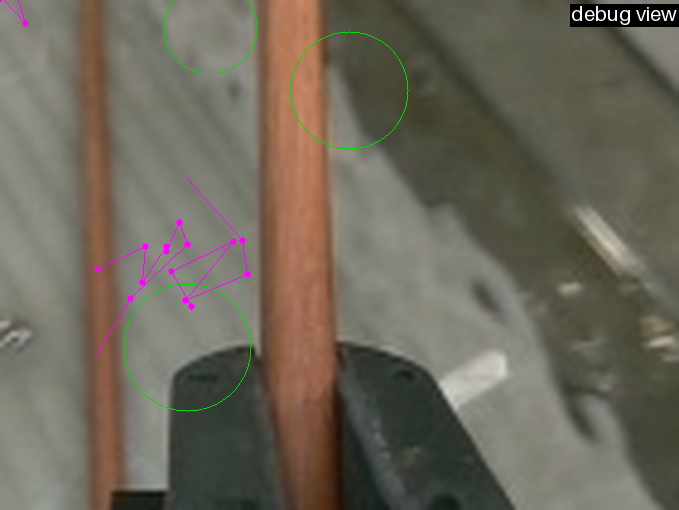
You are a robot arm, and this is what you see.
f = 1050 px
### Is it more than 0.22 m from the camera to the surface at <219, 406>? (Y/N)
N.

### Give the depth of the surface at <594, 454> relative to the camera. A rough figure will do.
0.24 m.

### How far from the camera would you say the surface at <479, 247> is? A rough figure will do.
0.24 m.

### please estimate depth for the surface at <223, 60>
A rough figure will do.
0.26 m.

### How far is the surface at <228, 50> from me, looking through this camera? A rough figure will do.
0.26 m.

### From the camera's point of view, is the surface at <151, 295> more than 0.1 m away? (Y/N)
Y.

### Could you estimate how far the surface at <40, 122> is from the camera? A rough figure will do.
0.26 m.

